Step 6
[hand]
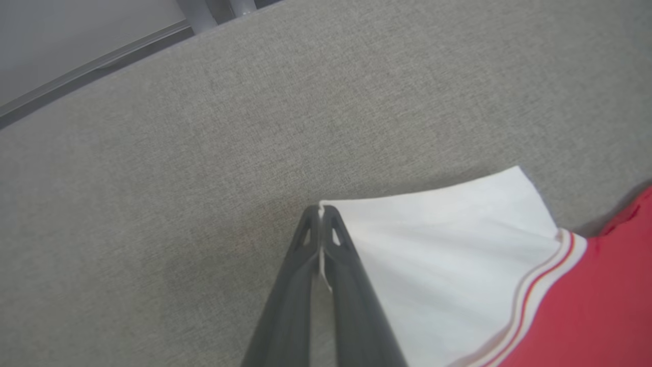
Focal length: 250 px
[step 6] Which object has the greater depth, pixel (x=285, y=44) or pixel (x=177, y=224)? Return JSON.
{"answer": "pixel (x=285, y=44)"}
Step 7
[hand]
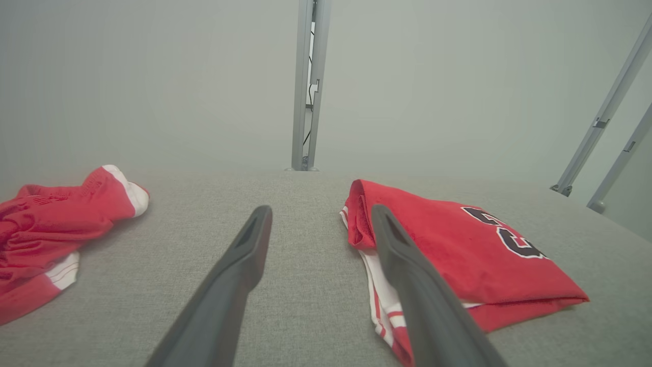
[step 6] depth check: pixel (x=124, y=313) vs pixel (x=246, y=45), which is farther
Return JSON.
{"answer": "pixel (x=246, y=45)"}
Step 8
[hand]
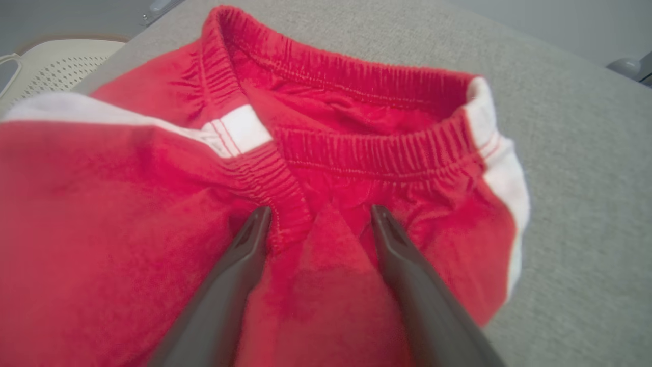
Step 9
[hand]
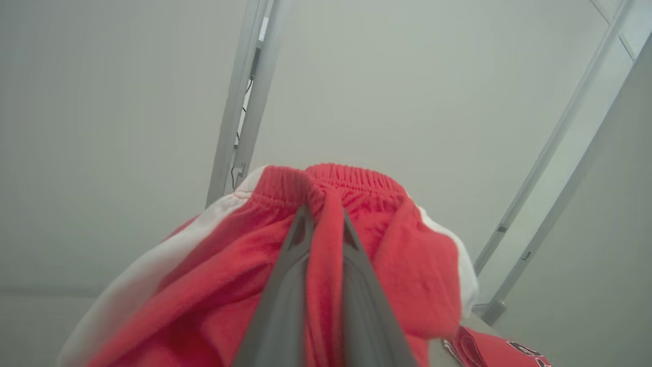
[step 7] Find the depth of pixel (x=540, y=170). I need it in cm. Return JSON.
{"answer_cm": 90.3}
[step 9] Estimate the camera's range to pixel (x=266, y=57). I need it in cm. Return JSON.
{"answer_cm": 49.3}
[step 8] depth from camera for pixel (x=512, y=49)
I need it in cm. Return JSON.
{"answer_cm": 14.6}
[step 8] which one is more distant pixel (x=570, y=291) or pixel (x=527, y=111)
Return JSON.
{"answer": "pixel (x=527, y=111)"}
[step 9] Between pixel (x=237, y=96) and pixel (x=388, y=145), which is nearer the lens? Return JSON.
{"answer": "pixel (x=237, y=96)"}
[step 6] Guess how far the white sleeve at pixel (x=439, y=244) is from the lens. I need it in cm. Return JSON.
{"answer_cm": 13.5}
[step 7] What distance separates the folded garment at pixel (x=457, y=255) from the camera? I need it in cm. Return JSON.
{"answer_cm": 23.9}
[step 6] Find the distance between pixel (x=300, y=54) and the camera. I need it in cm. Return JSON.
{"answer_cm": 14.4}
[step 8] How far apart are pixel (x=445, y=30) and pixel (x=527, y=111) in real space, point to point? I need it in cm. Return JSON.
{"answer_cm": 7.1}
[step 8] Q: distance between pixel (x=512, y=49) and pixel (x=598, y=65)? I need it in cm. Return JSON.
{"answer_cm": 6.2}
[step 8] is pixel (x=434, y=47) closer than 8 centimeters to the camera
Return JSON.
{"answer": false}
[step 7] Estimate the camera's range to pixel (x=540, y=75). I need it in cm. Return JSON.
{"answer_cm": 72.6}
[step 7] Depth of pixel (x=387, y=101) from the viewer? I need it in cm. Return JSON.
{"answer_cm": 72.2}
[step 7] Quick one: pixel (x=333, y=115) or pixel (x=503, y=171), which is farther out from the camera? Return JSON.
{"answer": "pixel (x=503, y=171)"}
